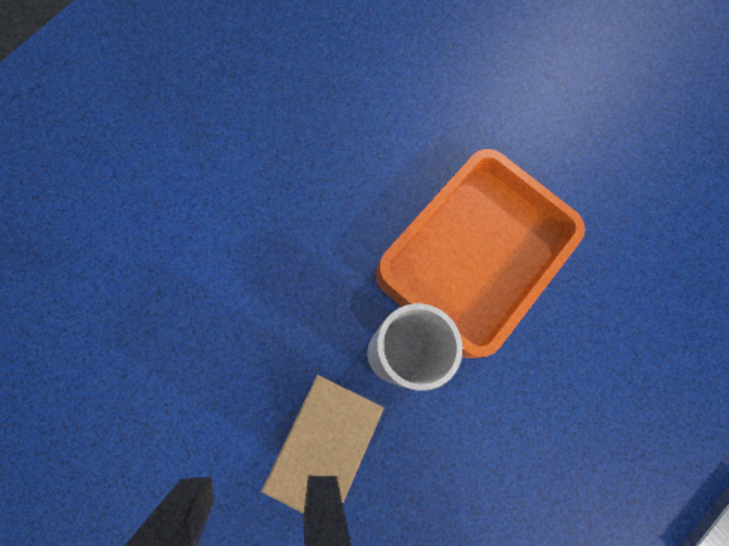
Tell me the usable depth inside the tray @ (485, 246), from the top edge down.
1.3 cm

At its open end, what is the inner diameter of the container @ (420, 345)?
3.4 cm

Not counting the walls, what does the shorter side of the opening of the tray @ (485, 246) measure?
7.3 cm

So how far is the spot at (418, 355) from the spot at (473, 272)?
6.3 cm

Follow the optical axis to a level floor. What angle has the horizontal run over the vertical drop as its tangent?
16°

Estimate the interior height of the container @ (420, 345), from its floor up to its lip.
5.0 cm

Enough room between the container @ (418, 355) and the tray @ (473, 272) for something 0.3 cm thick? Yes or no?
Yes

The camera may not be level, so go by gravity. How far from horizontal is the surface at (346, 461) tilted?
0°

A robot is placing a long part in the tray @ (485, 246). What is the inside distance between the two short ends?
10.2 cm

